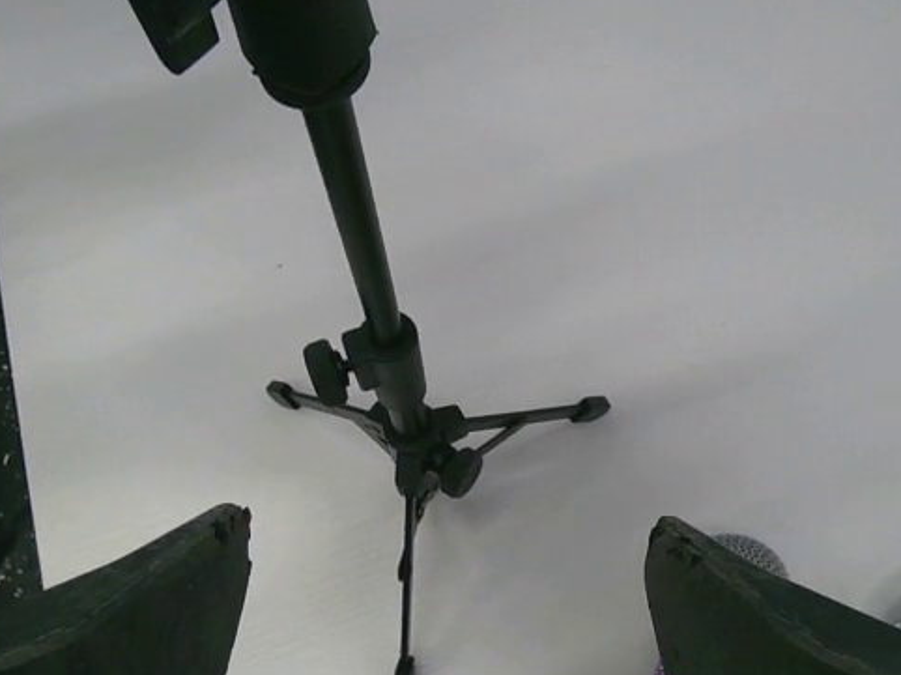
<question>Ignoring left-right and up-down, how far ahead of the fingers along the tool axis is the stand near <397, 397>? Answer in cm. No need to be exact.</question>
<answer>9cm in the pointing direction.</answer>
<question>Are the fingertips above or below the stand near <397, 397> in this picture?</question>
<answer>The fingertips appear below the stand near <397, 397> in the picture.</answer>
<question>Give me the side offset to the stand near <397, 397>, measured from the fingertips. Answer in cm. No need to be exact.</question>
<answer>Something like 2cm left.</answer>
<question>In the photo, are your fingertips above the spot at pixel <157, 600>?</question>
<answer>Yes.</answer>
